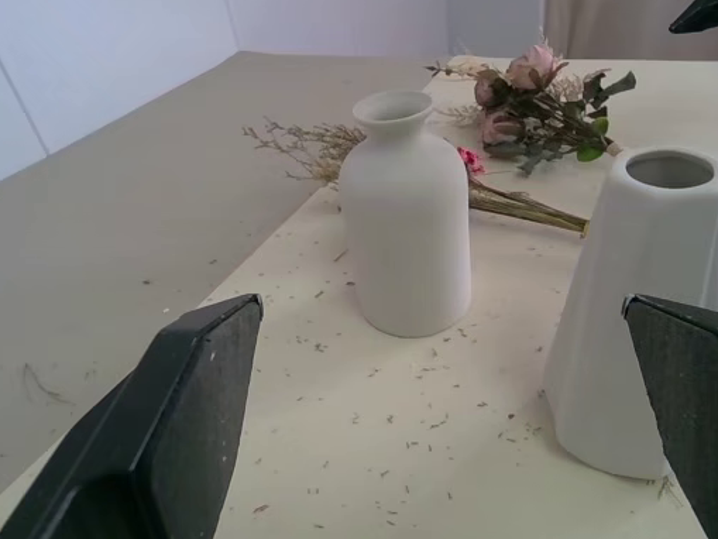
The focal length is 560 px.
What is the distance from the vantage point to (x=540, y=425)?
0.914ft

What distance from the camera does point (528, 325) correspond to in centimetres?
33.8

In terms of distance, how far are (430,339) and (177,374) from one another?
28.0 cm

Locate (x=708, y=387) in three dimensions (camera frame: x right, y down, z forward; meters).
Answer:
(0.050, 0.017, 0.076)

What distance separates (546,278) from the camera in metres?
0.371

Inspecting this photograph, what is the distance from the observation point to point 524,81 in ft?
1.631

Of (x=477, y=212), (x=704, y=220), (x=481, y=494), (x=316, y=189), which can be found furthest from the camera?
(x=316, y=189)

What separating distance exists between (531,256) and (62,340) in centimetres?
33.5

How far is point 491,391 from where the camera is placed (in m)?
0.302

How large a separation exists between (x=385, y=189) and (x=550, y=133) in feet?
0.908

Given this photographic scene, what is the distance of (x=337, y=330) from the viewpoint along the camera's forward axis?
14.22 inches

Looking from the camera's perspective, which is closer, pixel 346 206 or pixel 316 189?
pixel 346 206

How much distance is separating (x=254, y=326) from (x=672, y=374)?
70 mm

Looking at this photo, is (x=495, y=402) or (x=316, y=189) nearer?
(x=495, y=402)

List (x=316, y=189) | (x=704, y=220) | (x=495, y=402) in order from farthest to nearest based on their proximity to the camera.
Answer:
(x=316, y=189) → (x=495, y=402) → (x=704, y=220)

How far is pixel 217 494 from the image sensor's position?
78mm

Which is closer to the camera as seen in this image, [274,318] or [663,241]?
[663,241]

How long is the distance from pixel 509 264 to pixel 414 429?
0.152m

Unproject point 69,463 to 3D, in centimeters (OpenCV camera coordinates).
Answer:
(-3.1, 2.1, 6.0)

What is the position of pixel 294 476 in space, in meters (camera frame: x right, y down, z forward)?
(-0.032, 0.105, 0.280)

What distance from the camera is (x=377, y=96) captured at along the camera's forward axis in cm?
31.0

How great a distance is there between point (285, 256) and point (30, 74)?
431 mm

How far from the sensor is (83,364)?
37.3cm
